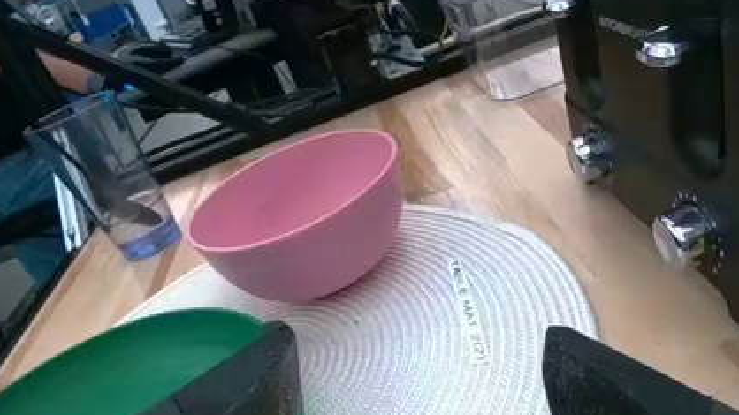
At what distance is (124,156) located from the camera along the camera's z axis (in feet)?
1.71

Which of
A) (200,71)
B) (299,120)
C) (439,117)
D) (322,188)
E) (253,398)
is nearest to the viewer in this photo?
(253,398)

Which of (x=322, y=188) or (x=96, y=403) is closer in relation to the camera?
(x=96, y=403)

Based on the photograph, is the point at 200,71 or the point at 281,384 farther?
the point at 200,71

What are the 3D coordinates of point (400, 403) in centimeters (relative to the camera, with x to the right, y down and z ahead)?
(1.6, 9.9, 28.4)

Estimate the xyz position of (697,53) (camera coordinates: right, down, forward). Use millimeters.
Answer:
(129, -60, 230)

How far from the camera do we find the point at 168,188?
2.530 feet

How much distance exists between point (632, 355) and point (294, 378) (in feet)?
0.72

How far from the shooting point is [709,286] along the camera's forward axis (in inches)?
11.24

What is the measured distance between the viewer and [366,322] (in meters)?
0.35

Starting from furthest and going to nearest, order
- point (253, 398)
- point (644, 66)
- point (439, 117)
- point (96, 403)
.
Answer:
1. point (439, 117)
2. point (96, 403)
3. point (644, 66)
4. point (253, 398)

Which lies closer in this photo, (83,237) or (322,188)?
(322,188)

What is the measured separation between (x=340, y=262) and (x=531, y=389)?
0.456ft

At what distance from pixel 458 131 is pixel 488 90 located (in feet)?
0.28

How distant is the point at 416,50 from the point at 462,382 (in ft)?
1.95

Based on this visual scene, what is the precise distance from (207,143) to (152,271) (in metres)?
0.31

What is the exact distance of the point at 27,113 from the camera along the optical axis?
2.361ft

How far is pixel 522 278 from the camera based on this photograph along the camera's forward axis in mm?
336

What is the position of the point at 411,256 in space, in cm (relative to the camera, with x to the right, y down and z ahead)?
(2.8, 3.4, 39.2)

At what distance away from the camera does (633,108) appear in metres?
0.29

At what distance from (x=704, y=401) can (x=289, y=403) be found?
0.199 feet

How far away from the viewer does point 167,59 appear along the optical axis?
1307 millimetres

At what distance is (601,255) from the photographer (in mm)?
332
